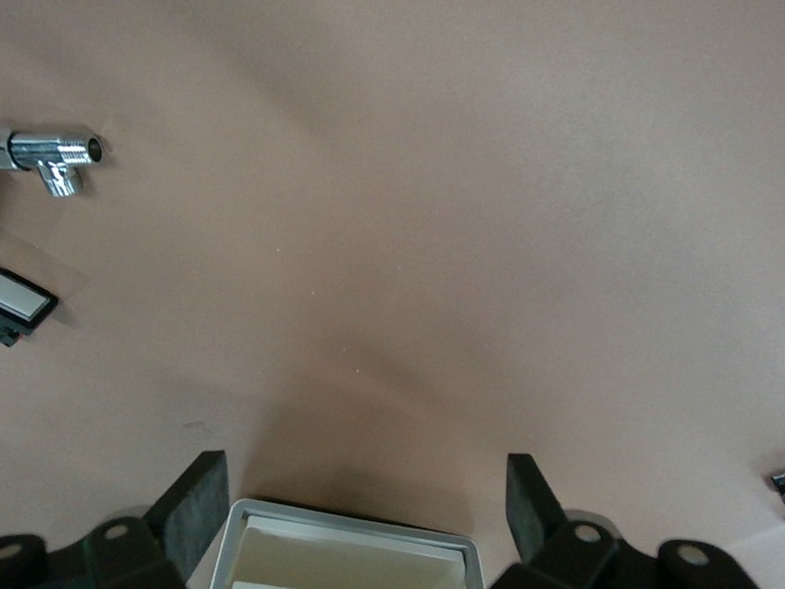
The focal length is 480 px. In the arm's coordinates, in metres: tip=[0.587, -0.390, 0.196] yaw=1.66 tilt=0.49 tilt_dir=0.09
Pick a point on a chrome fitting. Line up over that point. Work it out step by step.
Chrome fitting: at (52, 156)
Where the gripper would land: (379, 233)
Offset right in the picture ≈ -0.194 m
Offset up in the picture ≈ 0.065 m
Picture right, in the arm's axes = (cos(yaw), sin(yaw)) = (cos(1.66), sin(1.66)) = (-0.089, 0.996)
Picture up, in the arm's axes = (-sin(yaw), cos(yaw)) = (-0.996, -0.089)
Move = offset right × picture right + offset up × picture up = -0.194 × (-0.089, 0.996) + 0.065 × (-0.996, -0.089) = (-0.047, -0.199) m
Goal = tip + move = (0.587, -0.390) + (-0.047, -0.199) = (0.540, -0.589) m
Length of the move = √((-0.047)² + (-0.199)²) = 0.204 m
Already lined up (within 0.02 m)? 0.204 ≥ 0.02, so no
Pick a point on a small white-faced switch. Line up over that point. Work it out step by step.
Small white-faced switch: at (22, 303)
Where the gripper would land: (379, 233)
Offset right in the picture ≈ -0.266 m
Offset up in the picture ≈ -0.044 m
Picture right, in the arm's axes = (cos(yaw), sin(yaw)) = (cos(1.66), sin(1.66)) = (-0.089, 0.996)
Picture up, in the arm's axes = (-sin(yaw), cos(yaw)) = (-0.996, -0.089)
Move = offset right × picture right + offset up × picture up = -0.266 × (-0.089, 0.996) + (-0.044) × (-0.996, -0.089) = (0.067, -0.261) m
Goal = tip + move = (0.587, -0.390) + (0.067, -0.261) = (0.654, -0.651) m
Length of the move = √(0.067² + (-0.261)²) = 0.269 m
Already lined up (within 0.02 m)? 0.269 ≥ 0.02, so no
